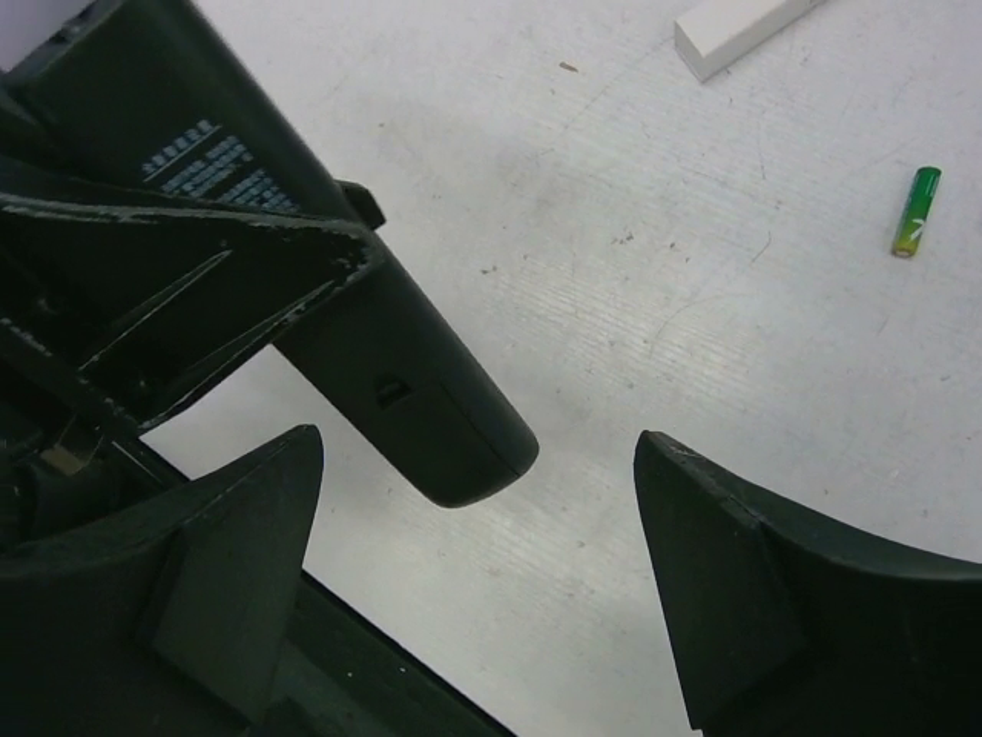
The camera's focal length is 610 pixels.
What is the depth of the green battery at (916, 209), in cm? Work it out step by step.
True span ≈ 4.4 cm
Endpoints: (902, 257), (930, 168)
Span in pixels = √((930 − 902)² + (257 − 168)²) = 93 px
Distance = focal length × true span / span in pixels = 610 × 4.4 / 93 = 28.9 cm
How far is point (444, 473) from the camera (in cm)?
22.1
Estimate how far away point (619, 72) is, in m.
0.348
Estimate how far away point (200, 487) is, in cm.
10.1
